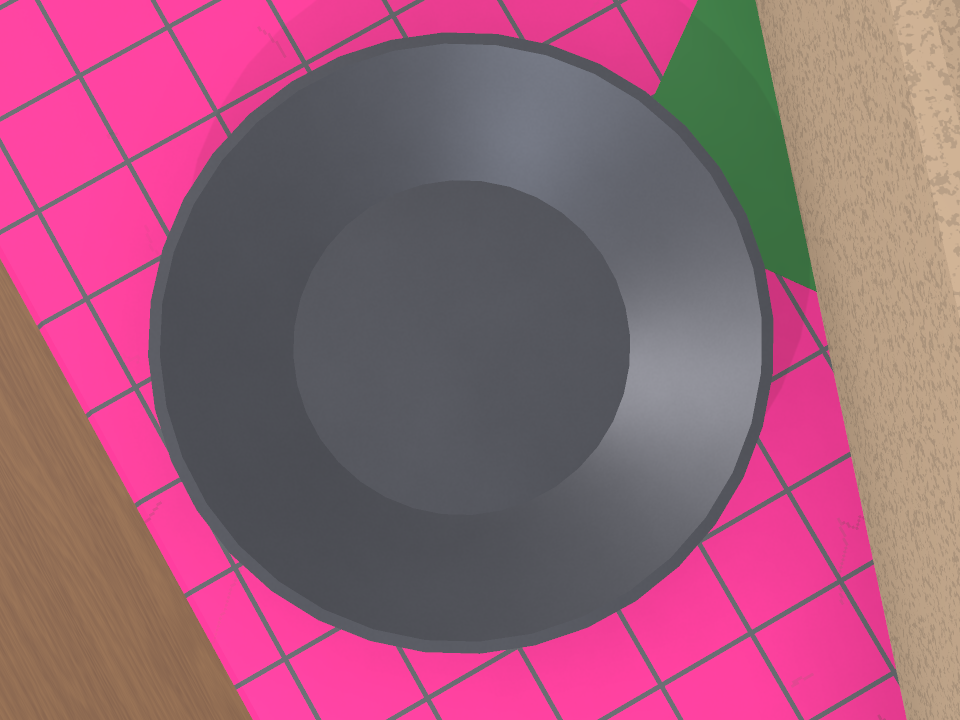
The extra depth of the spot at 70,442 over the plate at 461,343 is 74cm.
A straight line from the spot at 70,442 to the plate at 461,343 would be 79cm long.
Looking through the camera, the spot at 766,369 is about 44cm away.
The actual distance between the spot at 654,649 and the spot at 520,243 is close to 11cm.
In camera coordinates, the spot at 520,243 has a depth of 46cm.
Along the camera's viewing axis, the spot at 1,28 is 47cm out.
The camera is separated from the spot at 654,649 by 45cm.
